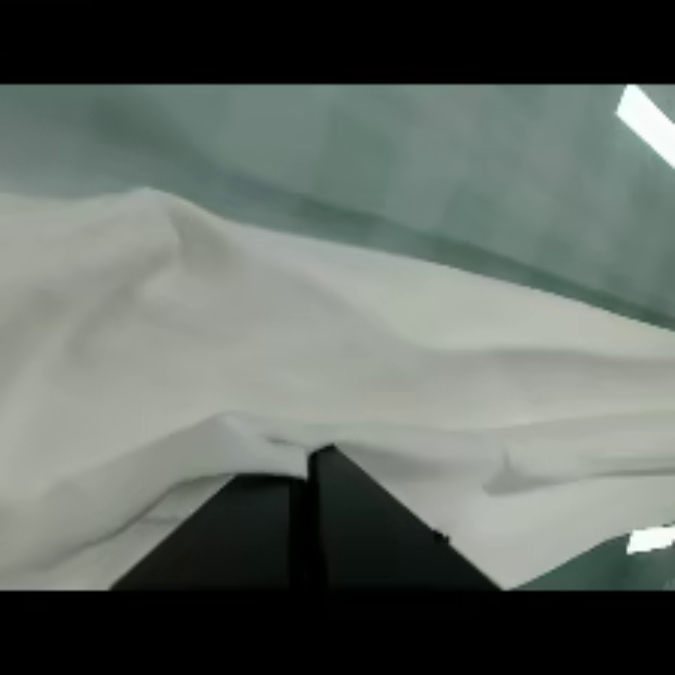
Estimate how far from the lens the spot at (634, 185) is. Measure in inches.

16.0in

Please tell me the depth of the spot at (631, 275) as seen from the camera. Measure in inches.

17.1in

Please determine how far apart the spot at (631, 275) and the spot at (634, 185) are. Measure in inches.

2.2in

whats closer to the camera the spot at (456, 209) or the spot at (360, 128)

The spot at (360, 128)

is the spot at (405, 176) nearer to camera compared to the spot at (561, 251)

Yes

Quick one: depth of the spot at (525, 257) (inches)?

13.8in

